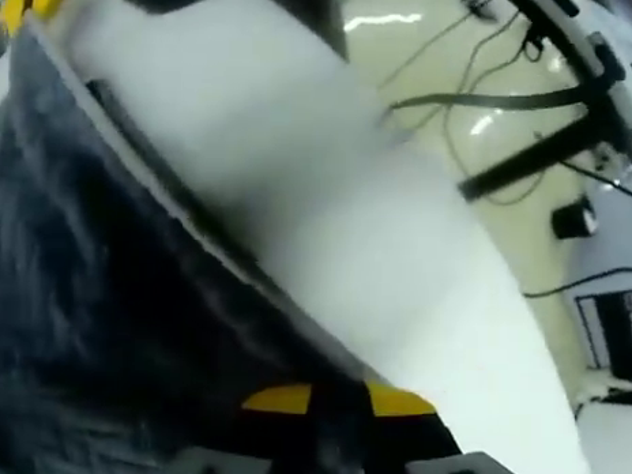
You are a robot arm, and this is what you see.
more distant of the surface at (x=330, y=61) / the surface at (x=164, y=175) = the surface at (x=330, y=61)
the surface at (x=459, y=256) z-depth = 15.7 centimetres
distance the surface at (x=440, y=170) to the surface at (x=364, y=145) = 5.4 centimetres
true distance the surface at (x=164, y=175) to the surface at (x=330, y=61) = 12.4 centimetres
